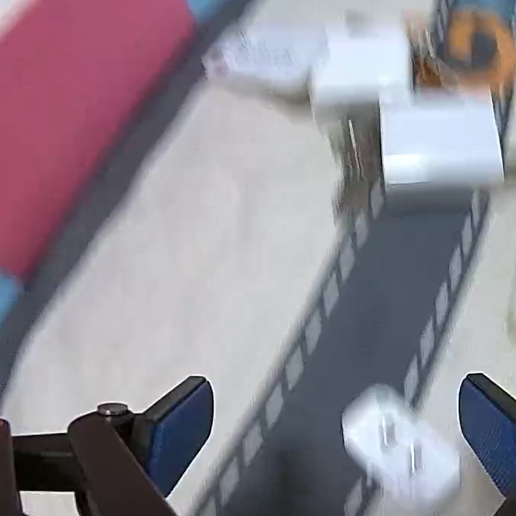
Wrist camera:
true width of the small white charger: 31 millimeters.
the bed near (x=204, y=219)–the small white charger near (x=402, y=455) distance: 149 millimeters.
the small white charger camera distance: 213 millimeters.
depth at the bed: 281 millimeters.
